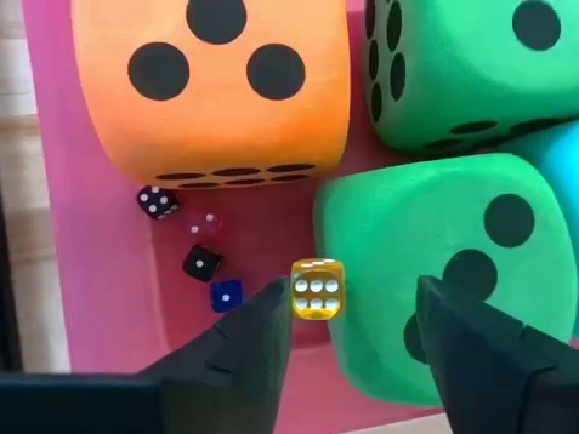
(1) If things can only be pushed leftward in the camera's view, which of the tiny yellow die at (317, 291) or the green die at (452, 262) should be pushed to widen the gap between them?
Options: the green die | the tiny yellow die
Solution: the tiny yellow die
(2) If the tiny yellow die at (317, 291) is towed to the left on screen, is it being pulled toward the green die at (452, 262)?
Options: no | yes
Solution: no
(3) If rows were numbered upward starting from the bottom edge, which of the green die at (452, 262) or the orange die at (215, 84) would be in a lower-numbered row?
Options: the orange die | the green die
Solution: the green die
